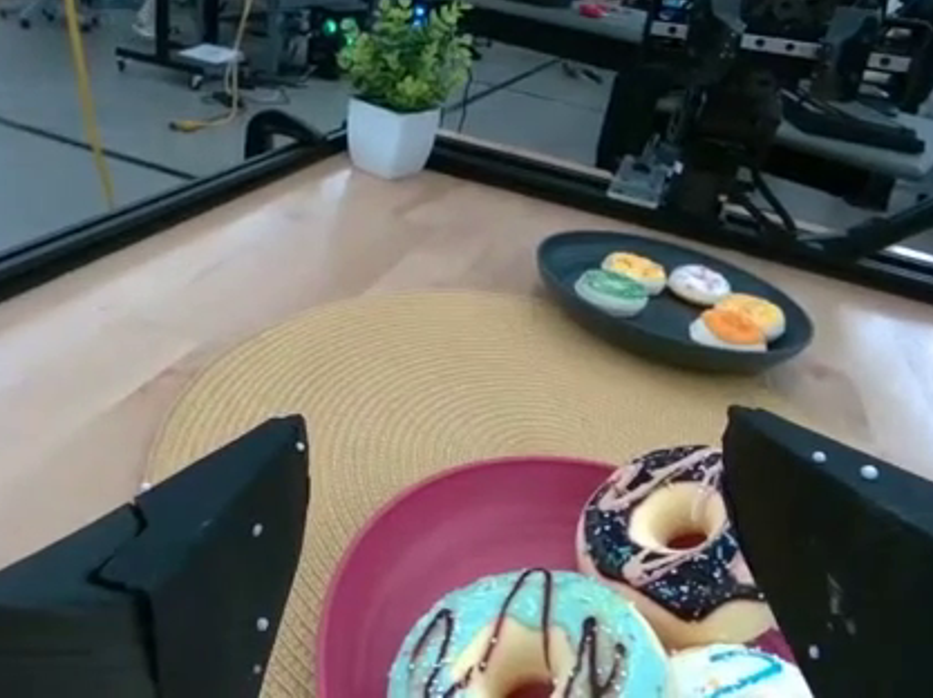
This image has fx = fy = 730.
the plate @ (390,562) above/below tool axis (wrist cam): 0.13 m down
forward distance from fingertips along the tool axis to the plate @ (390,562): 0.12 m
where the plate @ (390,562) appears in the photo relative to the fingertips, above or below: below
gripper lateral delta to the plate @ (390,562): 0.03 m left
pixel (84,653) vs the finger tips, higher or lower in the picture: lower
